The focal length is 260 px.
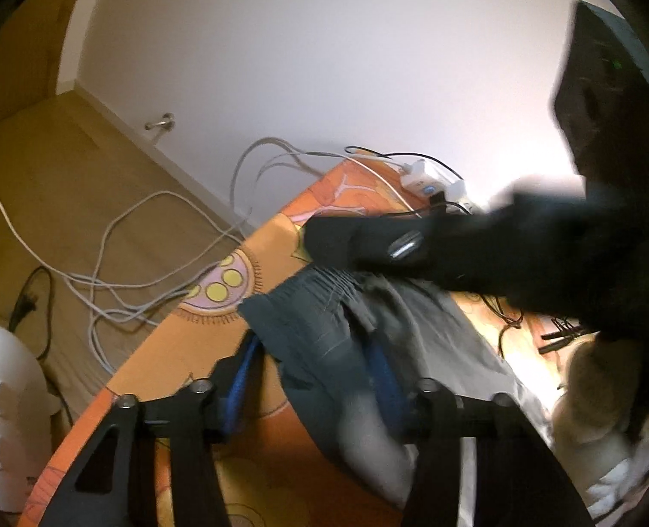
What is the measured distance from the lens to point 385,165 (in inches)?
14.12

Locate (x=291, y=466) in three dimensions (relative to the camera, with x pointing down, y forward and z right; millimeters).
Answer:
(83, 83, -13)

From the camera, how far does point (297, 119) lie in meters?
0.397

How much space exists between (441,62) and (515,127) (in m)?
0.148

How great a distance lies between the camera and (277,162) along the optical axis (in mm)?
454

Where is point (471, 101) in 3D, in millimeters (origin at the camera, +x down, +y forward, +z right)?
(-240, 291, 219)

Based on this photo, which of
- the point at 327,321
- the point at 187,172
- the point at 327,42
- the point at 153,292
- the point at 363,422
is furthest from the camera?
the point at 187,172

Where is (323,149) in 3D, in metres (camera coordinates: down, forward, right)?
(-0.192, 0.415, -0.001)

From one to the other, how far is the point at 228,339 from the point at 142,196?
0.558 m

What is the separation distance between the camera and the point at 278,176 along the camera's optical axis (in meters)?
0.471

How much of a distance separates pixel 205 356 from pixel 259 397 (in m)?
0.028

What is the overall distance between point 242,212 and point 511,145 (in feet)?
1.748

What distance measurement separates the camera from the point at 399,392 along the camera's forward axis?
0.076 meters

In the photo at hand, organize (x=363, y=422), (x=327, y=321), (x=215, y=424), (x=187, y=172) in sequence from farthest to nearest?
(x=187, y=172), (x=327, y=321), (x=363, y=422), (x=215, y=424)

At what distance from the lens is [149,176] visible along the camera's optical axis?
51.7 centimetres

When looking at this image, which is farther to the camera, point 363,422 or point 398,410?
point 363,422

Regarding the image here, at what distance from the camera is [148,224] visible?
456 mm

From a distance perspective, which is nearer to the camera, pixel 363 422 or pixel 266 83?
pixel 363 422

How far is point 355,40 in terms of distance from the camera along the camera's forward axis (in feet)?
0.951

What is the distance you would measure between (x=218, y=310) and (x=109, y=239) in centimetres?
46.5

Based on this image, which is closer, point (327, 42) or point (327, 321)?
point (327, 321)

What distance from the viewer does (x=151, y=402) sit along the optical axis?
6.3 centimetres

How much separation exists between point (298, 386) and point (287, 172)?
16.67 inches
